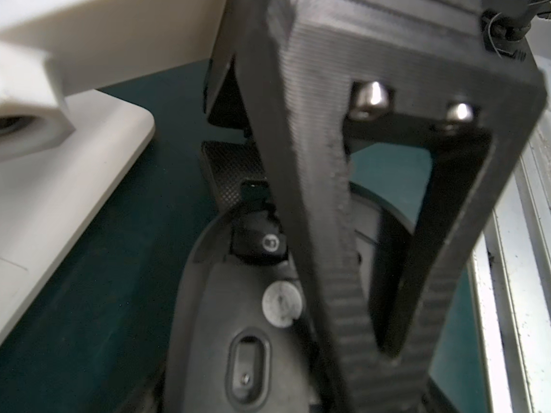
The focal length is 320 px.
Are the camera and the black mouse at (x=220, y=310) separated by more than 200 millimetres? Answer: No
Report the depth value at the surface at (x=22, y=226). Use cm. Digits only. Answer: 12.9
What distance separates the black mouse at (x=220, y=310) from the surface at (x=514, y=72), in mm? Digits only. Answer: 75
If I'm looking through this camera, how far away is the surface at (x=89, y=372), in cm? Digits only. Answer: 11.5
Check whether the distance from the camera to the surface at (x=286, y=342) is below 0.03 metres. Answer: No
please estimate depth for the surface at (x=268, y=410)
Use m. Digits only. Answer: 0.070
